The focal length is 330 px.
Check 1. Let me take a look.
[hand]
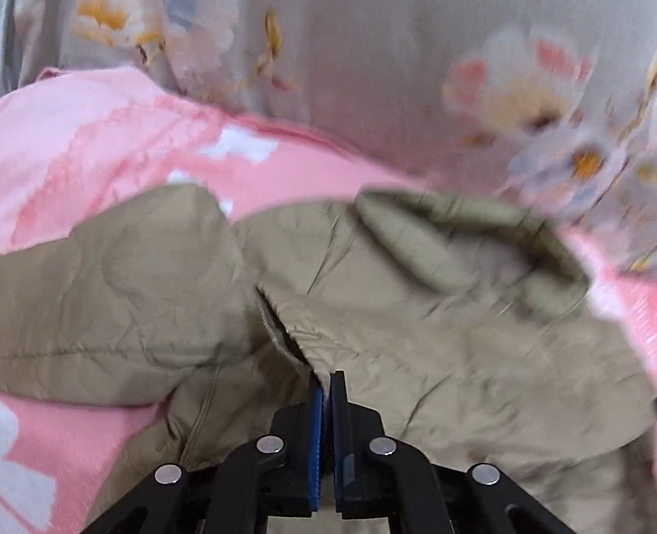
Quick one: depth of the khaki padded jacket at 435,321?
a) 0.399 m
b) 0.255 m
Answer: b)
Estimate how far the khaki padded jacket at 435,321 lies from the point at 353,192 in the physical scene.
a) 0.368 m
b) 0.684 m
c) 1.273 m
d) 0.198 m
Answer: d)
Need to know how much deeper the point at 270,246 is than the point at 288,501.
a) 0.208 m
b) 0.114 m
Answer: a)
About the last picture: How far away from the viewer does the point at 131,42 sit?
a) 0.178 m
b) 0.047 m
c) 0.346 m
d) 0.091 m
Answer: c)
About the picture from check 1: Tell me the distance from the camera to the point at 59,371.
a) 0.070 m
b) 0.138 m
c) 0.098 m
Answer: b)
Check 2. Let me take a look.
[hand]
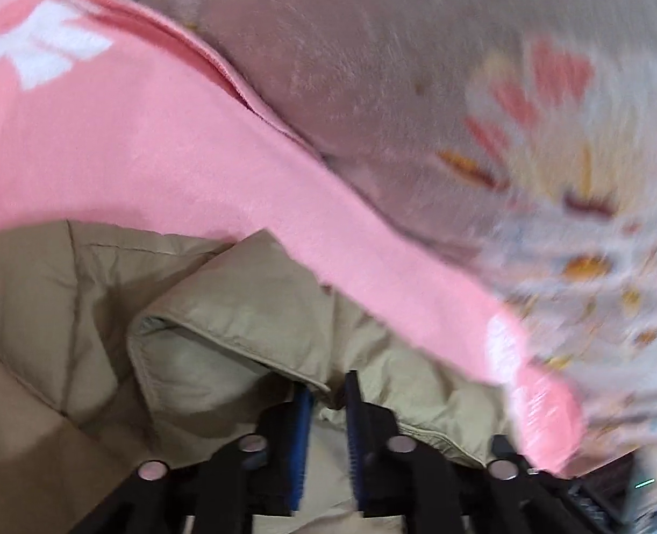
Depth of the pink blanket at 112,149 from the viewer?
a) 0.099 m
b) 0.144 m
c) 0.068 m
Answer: b)
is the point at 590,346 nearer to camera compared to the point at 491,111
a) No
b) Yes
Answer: a)
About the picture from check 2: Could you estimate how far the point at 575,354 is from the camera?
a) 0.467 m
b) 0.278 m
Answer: a)
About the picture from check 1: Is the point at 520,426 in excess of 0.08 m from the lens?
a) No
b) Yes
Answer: b)
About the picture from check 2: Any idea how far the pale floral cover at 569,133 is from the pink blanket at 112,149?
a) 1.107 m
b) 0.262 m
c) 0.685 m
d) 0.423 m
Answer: b)
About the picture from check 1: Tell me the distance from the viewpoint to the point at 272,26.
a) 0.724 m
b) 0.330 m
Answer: b)
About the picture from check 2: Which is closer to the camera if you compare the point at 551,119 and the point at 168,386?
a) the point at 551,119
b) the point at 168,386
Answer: b)
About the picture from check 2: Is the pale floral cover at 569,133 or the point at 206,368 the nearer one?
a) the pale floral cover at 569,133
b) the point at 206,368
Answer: b)
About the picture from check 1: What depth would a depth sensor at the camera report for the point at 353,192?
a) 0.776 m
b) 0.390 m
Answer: b)
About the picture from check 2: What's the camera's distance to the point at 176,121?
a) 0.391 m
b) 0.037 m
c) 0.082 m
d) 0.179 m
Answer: d)
